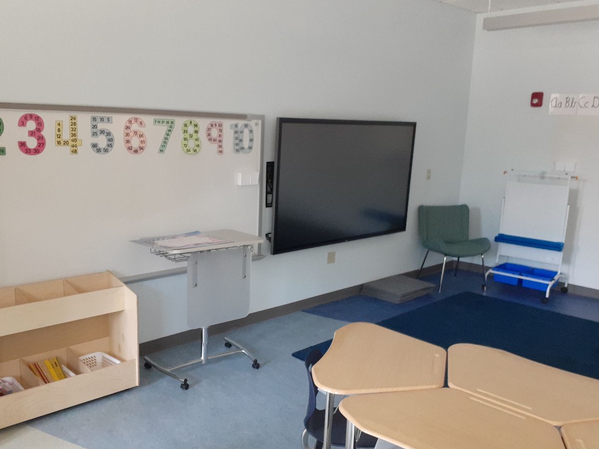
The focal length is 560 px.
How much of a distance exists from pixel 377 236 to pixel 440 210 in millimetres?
1022

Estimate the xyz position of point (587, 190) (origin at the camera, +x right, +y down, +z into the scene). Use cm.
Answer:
(302, -35, 598)

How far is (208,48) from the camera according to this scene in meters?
3.93

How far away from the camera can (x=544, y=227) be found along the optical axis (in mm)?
6031

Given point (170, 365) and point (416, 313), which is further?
point (416, 313)

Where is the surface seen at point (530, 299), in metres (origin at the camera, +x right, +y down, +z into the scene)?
(2.40, 0.78, 5.88)

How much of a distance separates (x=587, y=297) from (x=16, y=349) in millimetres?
5507

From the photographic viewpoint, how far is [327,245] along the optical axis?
5.07 metres

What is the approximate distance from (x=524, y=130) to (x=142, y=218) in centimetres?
455

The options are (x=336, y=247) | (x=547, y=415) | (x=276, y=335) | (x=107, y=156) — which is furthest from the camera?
(x=336, y=247)

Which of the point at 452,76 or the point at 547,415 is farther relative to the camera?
the point at 452,76

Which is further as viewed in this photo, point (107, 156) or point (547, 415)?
point (107, 156)

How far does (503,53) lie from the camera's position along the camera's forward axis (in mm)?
6384

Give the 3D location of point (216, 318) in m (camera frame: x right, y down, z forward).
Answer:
(-0.57, 0.66, 3.84)

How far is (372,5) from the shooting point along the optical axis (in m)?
5.14

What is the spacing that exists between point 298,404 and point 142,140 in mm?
1948

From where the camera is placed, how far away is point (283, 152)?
4.45 m

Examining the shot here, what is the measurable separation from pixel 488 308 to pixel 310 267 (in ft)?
5.89

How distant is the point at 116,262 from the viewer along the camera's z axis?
3.64 metres

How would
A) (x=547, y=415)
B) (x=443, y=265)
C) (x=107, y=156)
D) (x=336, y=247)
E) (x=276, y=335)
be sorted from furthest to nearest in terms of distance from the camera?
1. (x=443, y=265)
2. (x=336, y=247)
3. (x=276, y=335)
4. (x=107, y=156)
5. (x=547, y=415)

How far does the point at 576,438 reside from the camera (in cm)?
189

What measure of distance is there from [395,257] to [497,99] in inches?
86.2

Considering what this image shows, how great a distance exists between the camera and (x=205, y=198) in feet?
13.4
